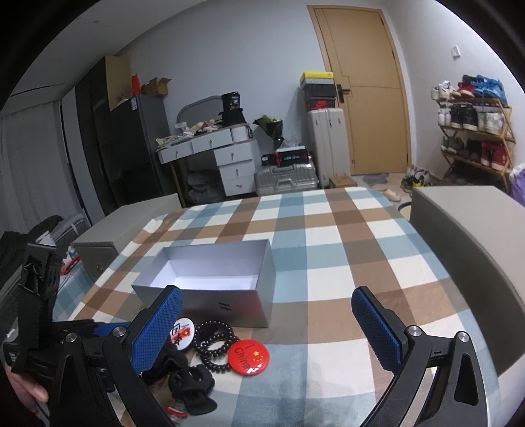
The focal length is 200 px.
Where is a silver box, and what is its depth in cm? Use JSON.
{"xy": [272, 180], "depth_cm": 149.7}
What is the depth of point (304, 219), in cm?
43.7
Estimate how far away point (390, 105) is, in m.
1.594
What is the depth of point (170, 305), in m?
0.091
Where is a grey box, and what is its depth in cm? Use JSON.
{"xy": [226, 282], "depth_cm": 29.8}
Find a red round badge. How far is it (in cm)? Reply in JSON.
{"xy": [248, 358], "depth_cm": 17.2}
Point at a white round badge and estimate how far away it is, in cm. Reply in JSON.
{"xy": [183, 331], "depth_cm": 19.5}
